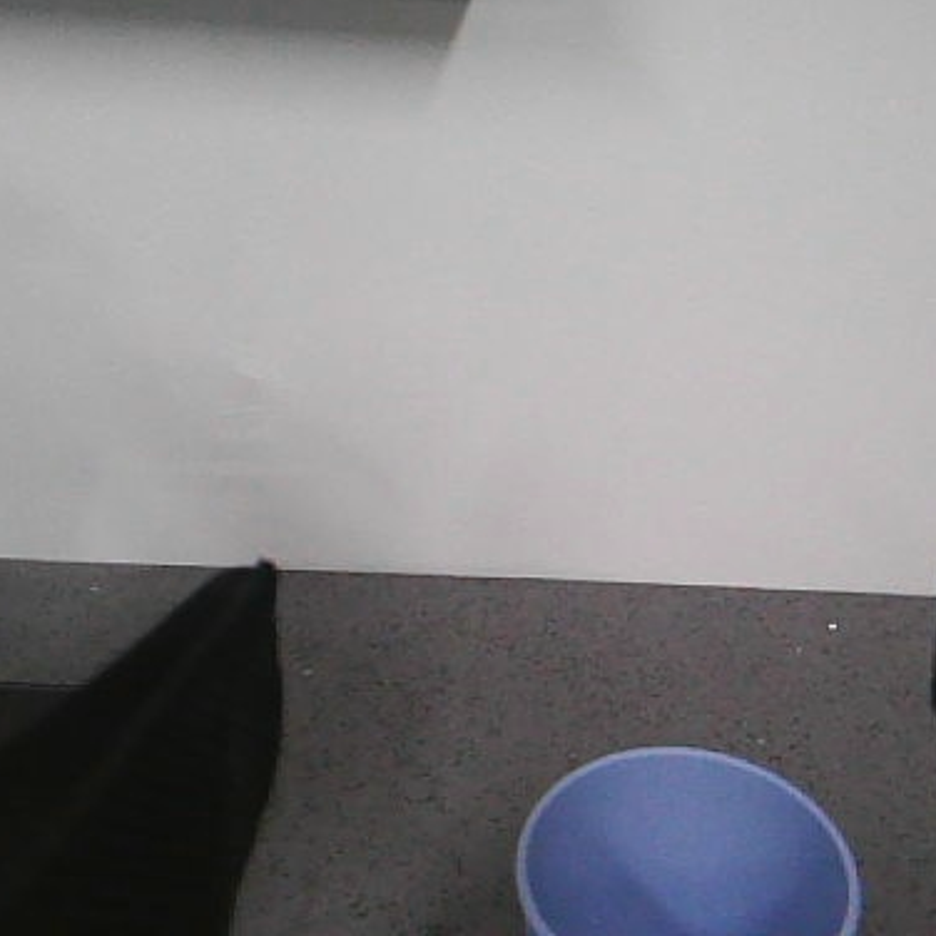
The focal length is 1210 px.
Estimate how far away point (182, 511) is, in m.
0.58
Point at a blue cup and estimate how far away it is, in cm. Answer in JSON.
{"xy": [685, 850], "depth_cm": 33.4}
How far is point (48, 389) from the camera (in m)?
0.56
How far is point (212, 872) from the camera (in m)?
0.10
